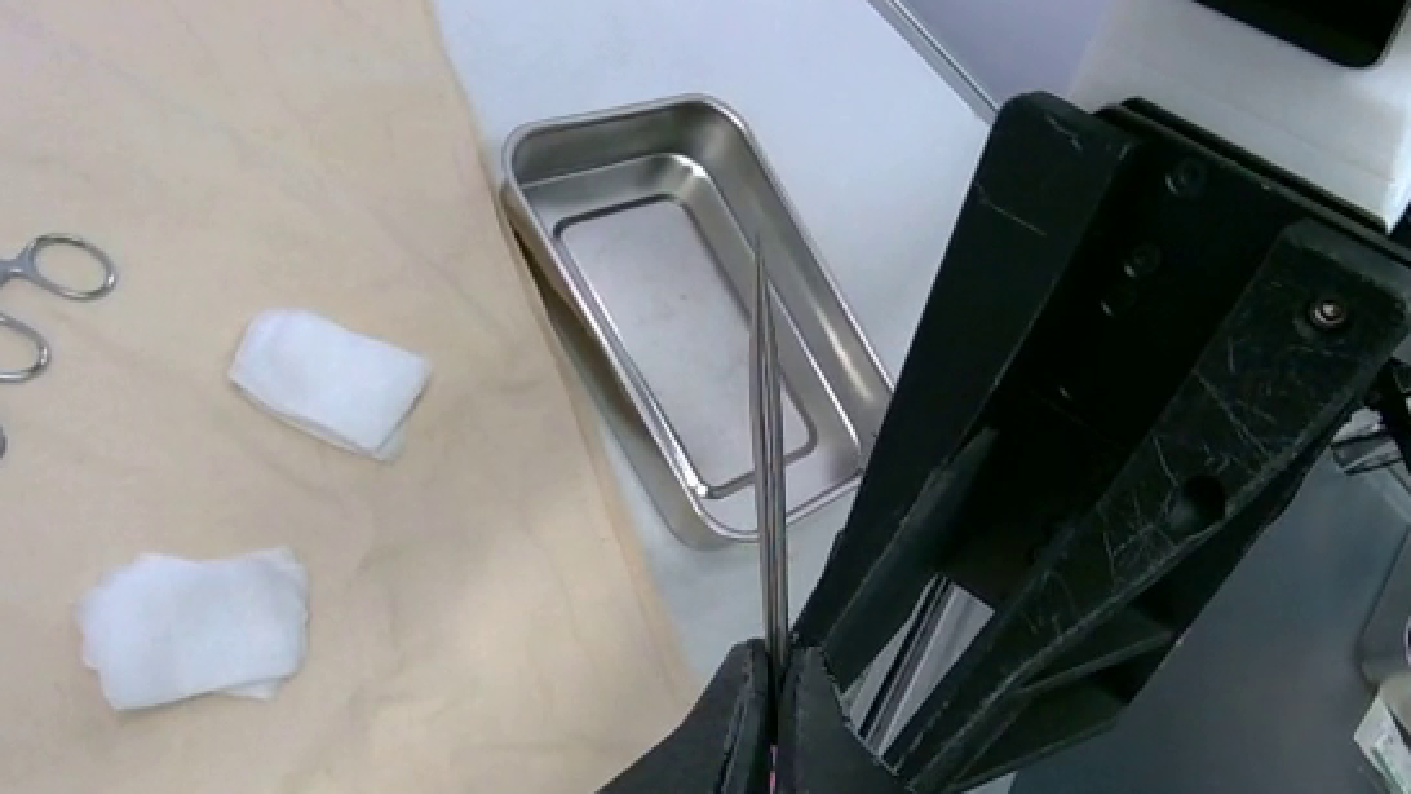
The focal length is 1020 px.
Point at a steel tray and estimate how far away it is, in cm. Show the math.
Position in the image: (639, 208)
Endpoints: (587, 116), (811, 510)
Size in the image = √((811 - 587)² + (510 - 116)²) = 453 px
Real size ≈ 24.1 cm
Distance = focal length · real size / size in the image = 1020 · 24.1 / 453 = 54.3 cm
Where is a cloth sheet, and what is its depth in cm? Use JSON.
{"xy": [233, 104], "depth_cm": 46.9}
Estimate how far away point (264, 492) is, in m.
0.428
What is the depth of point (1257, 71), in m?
0.157
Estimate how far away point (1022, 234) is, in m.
0.164
